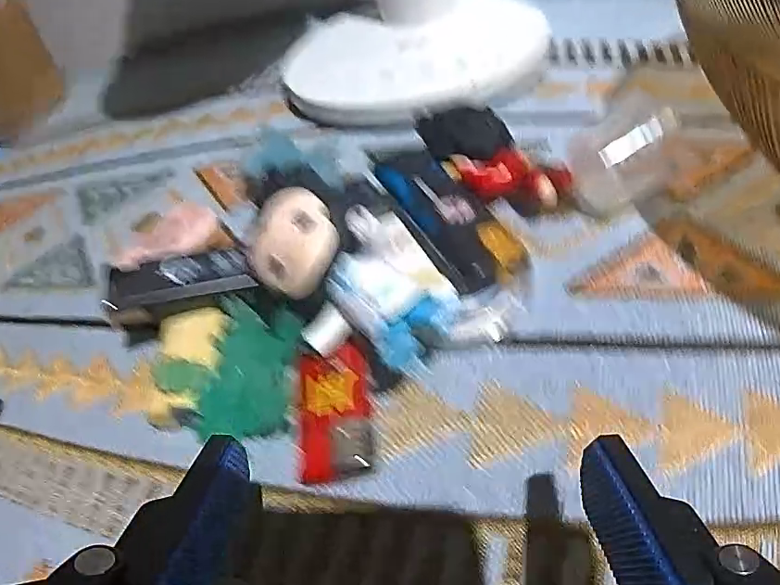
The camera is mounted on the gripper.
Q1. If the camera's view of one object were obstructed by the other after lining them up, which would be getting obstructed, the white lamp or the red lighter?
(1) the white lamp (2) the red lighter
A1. 1

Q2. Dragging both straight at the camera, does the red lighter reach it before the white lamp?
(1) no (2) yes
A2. 2

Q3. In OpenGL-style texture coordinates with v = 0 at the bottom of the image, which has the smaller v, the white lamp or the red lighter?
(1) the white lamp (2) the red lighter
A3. 2

